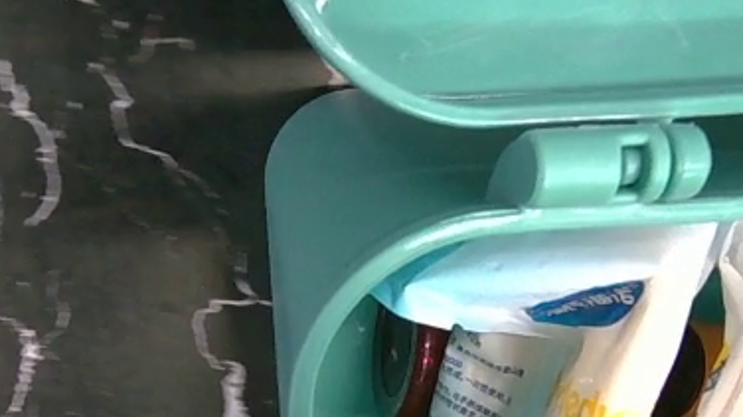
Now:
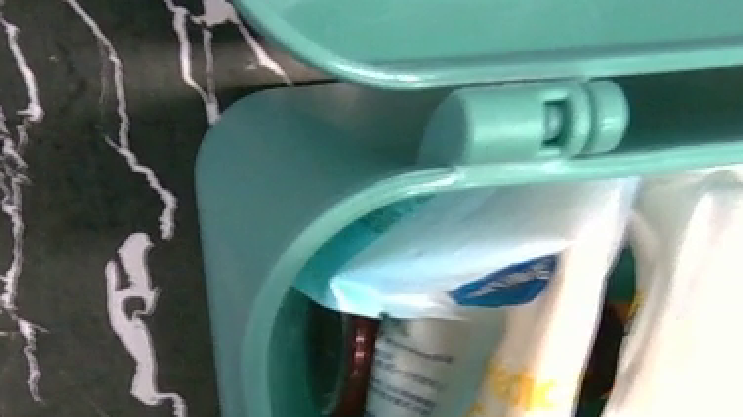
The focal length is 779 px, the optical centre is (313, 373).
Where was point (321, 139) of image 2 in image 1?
moved
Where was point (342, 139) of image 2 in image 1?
moved
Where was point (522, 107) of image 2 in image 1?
moved
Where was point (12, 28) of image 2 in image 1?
out of view
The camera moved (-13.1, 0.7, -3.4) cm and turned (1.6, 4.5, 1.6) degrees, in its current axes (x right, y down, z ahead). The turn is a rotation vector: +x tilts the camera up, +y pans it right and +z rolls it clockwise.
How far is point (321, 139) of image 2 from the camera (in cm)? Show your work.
Match in image 1: it moved, so can't triangulate
Depth ~ 11.7 cm
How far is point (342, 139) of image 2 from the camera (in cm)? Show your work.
Match in image 1: it moved, so can't triangulate
Depth ~ 11.2 cm
